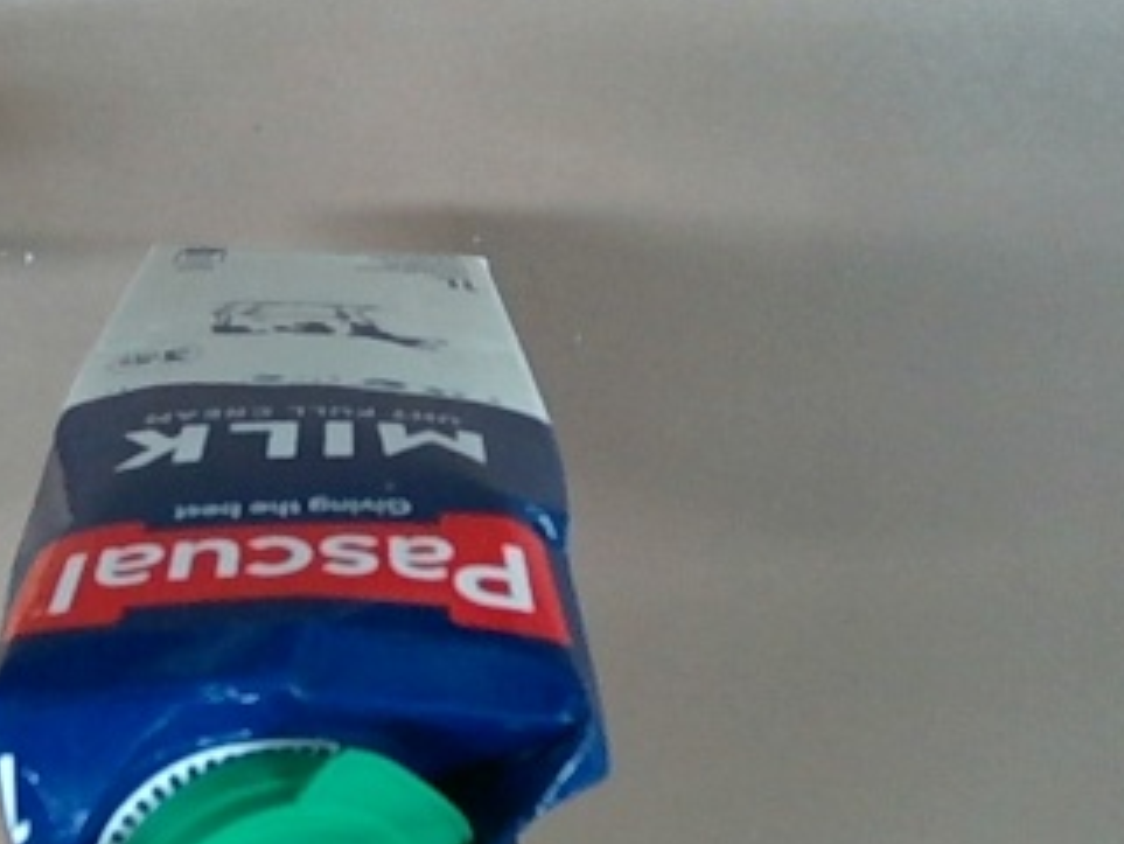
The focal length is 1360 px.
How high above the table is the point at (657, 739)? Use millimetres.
0
